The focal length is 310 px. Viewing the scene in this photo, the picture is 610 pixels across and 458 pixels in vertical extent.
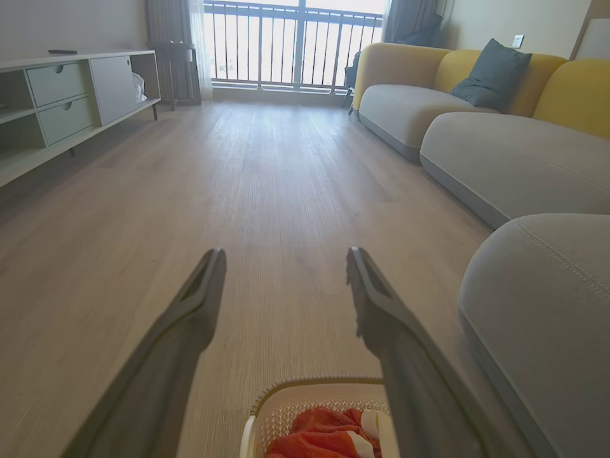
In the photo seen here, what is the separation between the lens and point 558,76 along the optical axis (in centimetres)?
142.4

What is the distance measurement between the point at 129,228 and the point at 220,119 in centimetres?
162.3

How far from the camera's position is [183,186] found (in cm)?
134.8

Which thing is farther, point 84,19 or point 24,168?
point 84,19

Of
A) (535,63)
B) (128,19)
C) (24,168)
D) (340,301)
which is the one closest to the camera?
(340,301)

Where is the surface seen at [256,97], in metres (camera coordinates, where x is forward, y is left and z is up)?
(3.243, 0.517, 1.401)

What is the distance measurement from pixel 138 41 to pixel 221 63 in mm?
848

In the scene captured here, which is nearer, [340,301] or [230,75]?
[340,301]

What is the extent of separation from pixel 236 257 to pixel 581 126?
1.538 m

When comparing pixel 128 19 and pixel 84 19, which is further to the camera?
pixel 128 19

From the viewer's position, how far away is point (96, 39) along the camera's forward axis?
6.185 feet

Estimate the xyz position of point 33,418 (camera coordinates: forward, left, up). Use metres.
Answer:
(0.517, 0.477, -0.334)

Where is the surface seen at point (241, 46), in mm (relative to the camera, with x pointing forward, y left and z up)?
(3072, 651, 1863)

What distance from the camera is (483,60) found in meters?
1.772

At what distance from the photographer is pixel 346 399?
19.41 inches

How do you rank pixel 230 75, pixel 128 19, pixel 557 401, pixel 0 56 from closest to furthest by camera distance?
pixel 557 401 → pixel 0 56 → pixel 128 19 → pixel 230 75

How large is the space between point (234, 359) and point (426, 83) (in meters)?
2.517

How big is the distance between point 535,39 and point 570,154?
1.376 m

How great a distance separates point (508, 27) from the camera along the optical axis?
203.0 centimetres

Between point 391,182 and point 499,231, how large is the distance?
3.186ft

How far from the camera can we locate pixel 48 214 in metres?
1.069

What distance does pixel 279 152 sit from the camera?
1828mm

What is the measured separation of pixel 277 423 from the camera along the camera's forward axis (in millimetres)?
469
